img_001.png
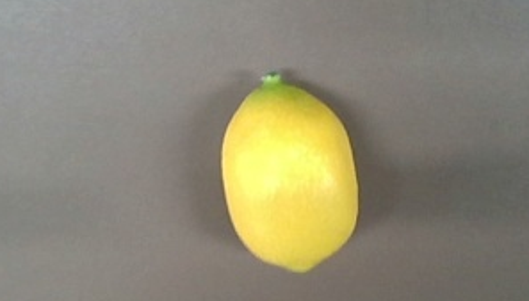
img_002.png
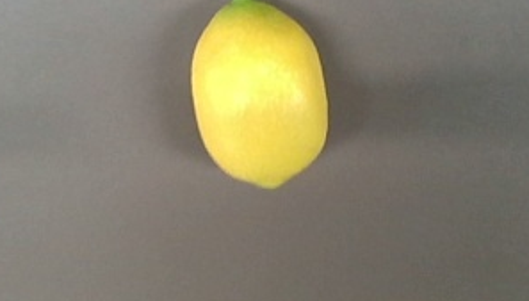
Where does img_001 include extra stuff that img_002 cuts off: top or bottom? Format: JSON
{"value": "top"}
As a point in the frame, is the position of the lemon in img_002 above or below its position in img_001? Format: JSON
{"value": "above"}
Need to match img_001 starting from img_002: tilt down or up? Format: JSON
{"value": "up"}
